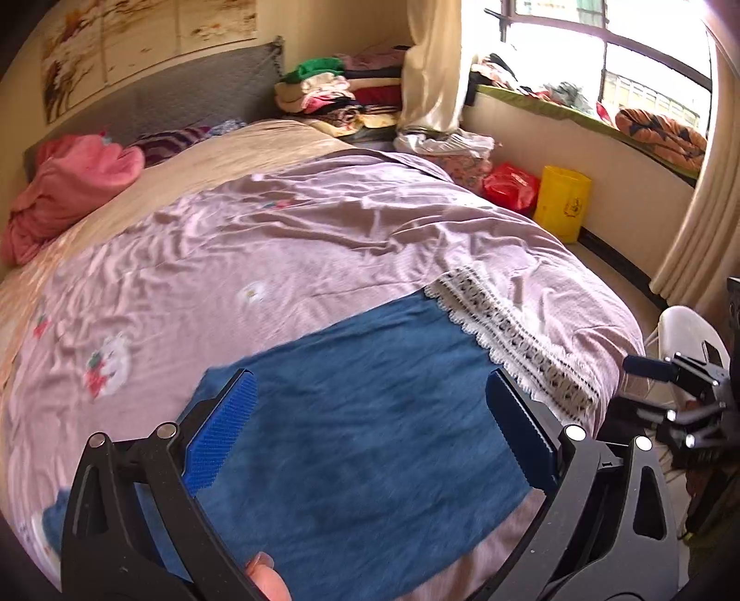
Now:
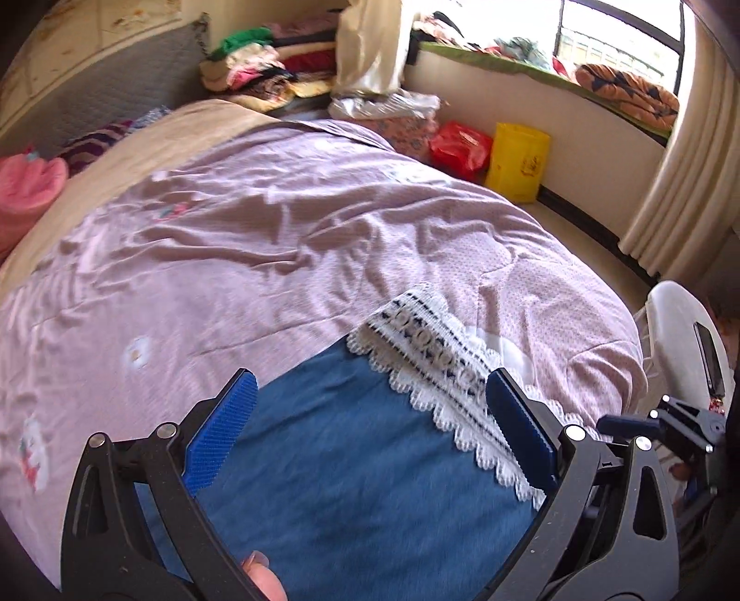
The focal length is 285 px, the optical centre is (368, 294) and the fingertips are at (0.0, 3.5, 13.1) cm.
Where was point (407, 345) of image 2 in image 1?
[462, 294]
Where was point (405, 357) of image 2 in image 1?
[460, 302]
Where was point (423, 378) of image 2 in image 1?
[470, 317]
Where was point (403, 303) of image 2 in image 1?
[461, 270]
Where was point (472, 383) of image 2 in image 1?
[502, 322]
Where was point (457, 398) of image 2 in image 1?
[492, 329]
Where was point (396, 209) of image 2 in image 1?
[456, 222]
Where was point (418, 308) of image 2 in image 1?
[470, 273]
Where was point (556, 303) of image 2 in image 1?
[567, 295]
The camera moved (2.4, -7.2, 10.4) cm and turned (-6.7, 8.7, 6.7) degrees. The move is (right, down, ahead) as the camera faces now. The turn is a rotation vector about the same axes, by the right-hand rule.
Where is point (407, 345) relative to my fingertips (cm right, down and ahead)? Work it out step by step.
In image 1: (462, 294)
Lens distortion: small
Without the rotation = (462, 294) rotated by (6.7, -8.7, -6.7) degrees = (414, 253)
Shift in y = 253 − 345 = -92 px
Pixels from centre = 253 − 294 = -41 px
Depth = (focal length × move down − pixels from centre × move ahead) / shift = (285 × (-7.2) − (-41) × 10.4) / (-92) = (-2052 − (-426.4)) / (-92) = -1625.6 / (-92) = 17.7 cm
Right of the camera = (x − centre x) × depth / focal length = (407 − 368) × 17.7 / 285 = 2.4 cm
Down from the camera = (y − centre y) × depth / focal length = (345 − 294) × 17.7 / 285 = 3.2 cm
Offset = (right, down, depth) − fingertips = (2.4, 3.2, 17.7) − (0.0, 3.5, 13.1) = (2.4, -0.3, 4.6) cm
Would closing now pinch that exact spot? no
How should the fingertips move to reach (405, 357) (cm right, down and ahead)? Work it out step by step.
In image 1: (460, 302)
Lens distortion: small
Without the rotation = (460, 302) rotated by (6.7, -8.7, -6.7) degrees = (413, 261)
Shift in y = 261 − 357 = -96 px
Pixels from centre = 261 − 294 = -33 px
Depth = (focal length × move down − pixels from centre × move ahead) / shift = (285 × (-7.2) − (-33) × 10.4) / (-96) = (-2052 − (-343.2)) / (-96) = -1708.8 / (-96) = 17.8 cm
Right of the camera = (x − centre x) × depth / focal length = (405 − 368) × 17.8 / 285 = 2.3 cm
Down from the camera = (y − centre y) × depth / focal length = (357 − 294) × 17.8 / 285 = 3.9 cm
Offset = (right, down, depth) − fingertips = (2.3, 3.9, 17.8) − (0.0, 3.5, 13.1) = (2.3, 0.4, 4.7) cm
Would closing now pinch that exact spot? no
